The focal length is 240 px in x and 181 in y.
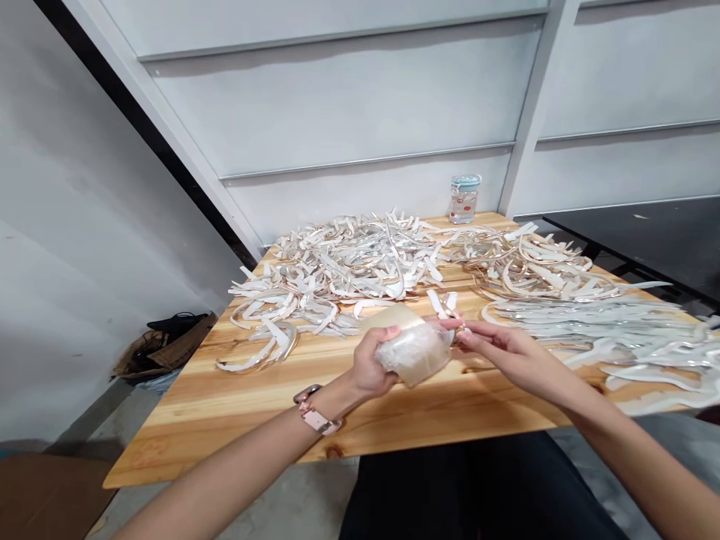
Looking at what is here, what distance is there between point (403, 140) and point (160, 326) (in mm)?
1552

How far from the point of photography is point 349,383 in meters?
0.244

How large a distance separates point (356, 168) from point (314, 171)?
130 millimetres

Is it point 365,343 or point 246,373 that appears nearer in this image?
point 365,343

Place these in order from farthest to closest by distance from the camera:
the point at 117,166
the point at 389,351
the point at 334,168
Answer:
1. the point at 117,166
2. the point at 334,168
3. the point at 389,351

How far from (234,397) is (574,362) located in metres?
0.457

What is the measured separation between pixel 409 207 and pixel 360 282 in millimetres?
487

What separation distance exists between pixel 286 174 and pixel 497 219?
0.702m

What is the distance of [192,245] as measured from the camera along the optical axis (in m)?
1.251

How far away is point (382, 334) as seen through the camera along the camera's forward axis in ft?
0.734

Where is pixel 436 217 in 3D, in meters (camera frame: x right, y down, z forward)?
(0.272, -0.245, 0.806)

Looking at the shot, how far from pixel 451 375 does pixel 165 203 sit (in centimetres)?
144.3

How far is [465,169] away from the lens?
724 millimetres

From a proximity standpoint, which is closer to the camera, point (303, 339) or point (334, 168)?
point (303, 339)

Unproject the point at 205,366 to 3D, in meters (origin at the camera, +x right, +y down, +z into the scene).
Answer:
(-0.237, 0.201, 0.395)

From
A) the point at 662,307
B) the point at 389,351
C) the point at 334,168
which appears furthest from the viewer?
the point at 334,168

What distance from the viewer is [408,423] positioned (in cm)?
26.1

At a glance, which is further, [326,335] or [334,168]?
[334,168]

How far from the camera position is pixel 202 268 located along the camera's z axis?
4.215 feet

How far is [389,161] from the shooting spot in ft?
2.397

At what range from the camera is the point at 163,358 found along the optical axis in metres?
1.095

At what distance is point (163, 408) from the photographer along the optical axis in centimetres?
34.2

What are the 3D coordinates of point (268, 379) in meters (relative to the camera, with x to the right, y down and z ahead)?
(-0.126, 0.208, 0.350)
